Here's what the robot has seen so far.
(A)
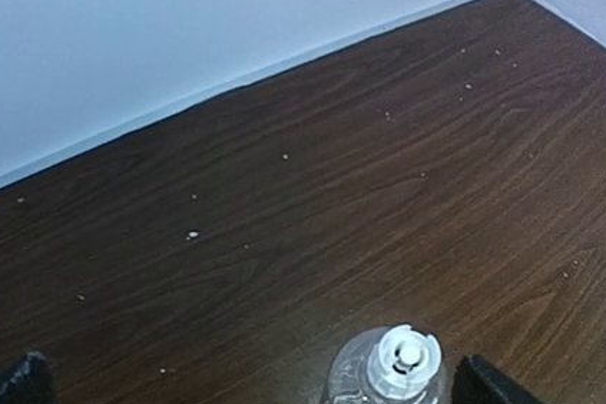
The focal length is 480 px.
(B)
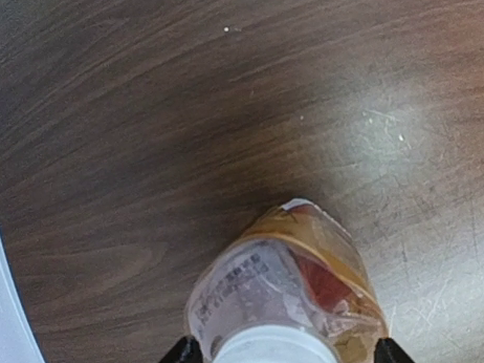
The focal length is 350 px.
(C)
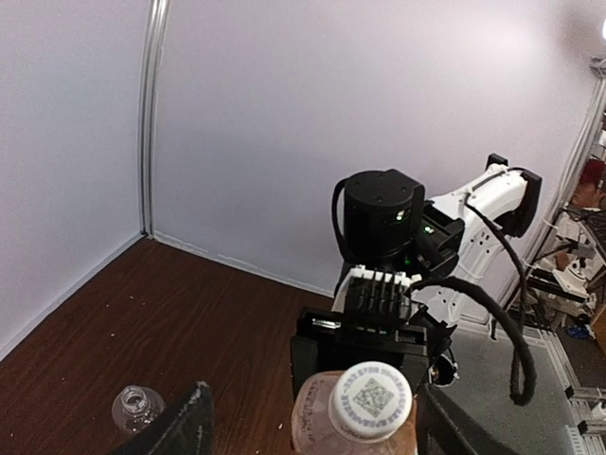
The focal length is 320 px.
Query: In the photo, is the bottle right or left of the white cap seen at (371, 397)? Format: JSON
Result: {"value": "left"}
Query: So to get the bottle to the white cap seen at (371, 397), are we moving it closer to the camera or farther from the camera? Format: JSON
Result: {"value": "closer"}
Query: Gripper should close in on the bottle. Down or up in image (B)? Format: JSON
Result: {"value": "up"}
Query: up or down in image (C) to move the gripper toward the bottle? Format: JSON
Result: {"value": "down"}
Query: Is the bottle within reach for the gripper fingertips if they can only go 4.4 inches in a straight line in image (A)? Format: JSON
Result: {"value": false}
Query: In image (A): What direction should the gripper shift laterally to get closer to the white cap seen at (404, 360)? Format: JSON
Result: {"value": "right"}
